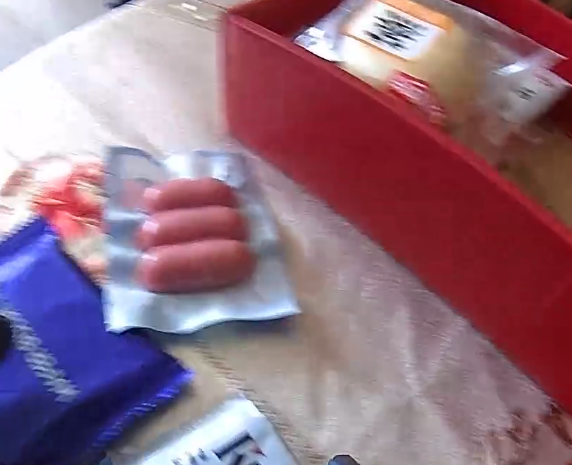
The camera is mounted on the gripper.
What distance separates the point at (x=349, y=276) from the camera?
216 mm
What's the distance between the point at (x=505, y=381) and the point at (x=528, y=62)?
131 mm
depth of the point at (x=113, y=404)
164 mm
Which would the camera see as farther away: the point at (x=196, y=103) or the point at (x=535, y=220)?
The point at (x=196, y=103)
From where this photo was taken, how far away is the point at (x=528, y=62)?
197 mm
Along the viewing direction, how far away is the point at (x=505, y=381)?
193 mm
